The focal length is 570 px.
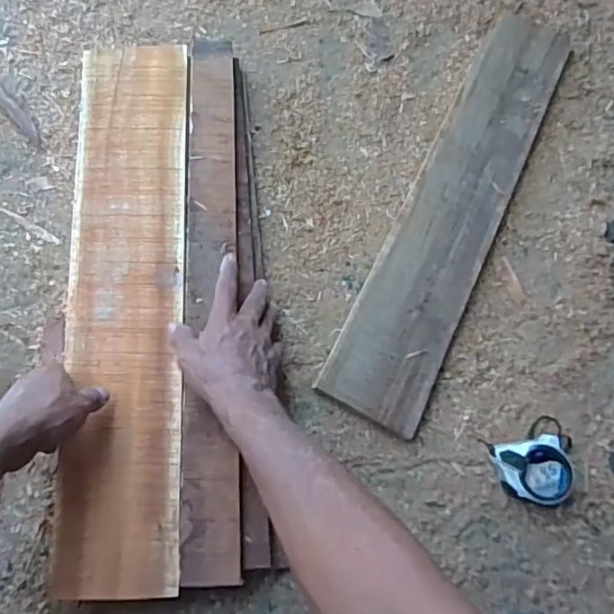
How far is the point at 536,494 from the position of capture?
2.169 feet

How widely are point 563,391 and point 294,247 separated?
35.3 cm

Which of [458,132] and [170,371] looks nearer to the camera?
[170,371]

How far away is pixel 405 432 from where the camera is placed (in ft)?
2.18

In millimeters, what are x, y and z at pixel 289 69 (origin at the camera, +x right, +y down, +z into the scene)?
(-26, -351, 793)

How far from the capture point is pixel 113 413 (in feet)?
1.92

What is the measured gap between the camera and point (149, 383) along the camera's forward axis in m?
0.59

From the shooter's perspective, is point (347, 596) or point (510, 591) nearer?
point (347, 596)

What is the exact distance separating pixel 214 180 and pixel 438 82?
386mm

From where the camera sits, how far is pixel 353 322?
0.68 m

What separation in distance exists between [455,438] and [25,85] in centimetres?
72.2

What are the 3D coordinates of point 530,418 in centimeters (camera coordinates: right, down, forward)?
(24.9, 11.7, 70.8)

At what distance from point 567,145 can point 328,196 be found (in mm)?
350

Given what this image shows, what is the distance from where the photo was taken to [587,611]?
669mm

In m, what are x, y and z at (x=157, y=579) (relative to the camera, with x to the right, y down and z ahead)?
(-0.141, 0.243, 0.557)

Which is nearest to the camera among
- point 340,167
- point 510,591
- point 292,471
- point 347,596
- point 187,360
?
point 347,596

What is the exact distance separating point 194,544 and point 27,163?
509 mm

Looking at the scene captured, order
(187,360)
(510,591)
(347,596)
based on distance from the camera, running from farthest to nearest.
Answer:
1. (510,591)
2. (187,360)
3. (347,596)

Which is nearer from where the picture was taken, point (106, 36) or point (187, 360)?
point (187, 360)

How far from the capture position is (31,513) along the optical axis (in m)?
0.62

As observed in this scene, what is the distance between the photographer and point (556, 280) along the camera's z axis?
2.495 feet

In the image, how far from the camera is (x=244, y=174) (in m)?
0.69

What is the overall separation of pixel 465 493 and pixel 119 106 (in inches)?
23.89
